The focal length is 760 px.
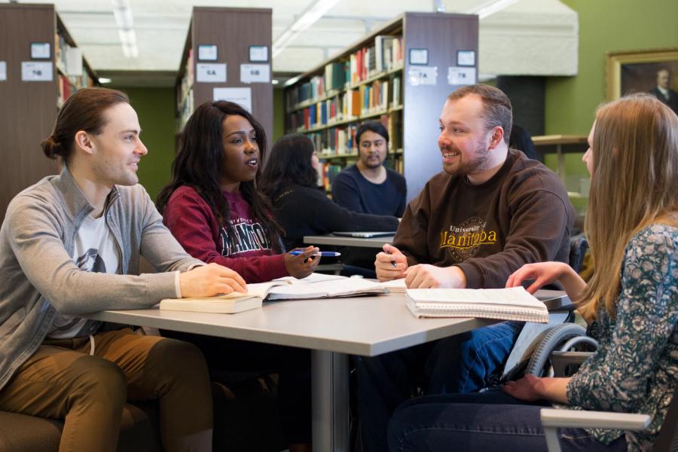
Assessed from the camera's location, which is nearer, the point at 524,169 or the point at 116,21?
the point at 524,169

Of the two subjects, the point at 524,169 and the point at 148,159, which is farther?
the point at 148,159

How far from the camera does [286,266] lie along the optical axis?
7.29 feet

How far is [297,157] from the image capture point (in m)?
4.30

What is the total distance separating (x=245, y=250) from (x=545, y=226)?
104 cm

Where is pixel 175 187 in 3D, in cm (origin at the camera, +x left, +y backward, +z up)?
(58, -270, 14)

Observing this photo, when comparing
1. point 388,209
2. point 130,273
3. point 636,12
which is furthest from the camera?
point 636,12

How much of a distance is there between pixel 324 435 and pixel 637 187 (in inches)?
37.3

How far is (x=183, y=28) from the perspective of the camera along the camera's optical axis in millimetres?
11234

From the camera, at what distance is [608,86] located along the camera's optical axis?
1012 cm

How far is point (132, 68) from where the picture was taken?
11477 millimetres

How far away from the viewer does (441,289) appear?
1786mm

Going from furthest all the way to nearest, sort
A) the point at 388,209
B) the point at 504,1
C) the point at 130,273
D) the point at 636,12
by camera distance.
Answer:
the point at 636,12 → the point at 504,1 → the point at 388,209 → the point at 130,273

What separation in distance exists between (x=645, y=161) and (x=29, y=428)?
4.91ft

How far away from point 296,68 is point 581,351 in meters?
10.0

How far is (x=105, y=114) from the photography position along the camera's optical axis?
213cm

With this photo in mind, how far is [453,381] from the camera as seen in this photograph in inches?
81.8

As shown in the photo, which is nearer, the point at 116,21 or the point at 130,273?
the point at 130,273

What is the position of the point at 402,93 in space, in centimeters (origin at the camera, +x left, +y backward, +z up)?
(-52, -615, 107)

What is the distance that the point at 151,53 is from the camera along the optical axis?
11.4m

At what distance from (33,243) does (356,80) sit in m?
6.16

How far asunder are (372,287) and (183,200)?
894mm

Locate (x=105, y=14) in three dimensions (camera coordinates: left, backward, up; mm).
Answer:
(3341, -10852, 3018)
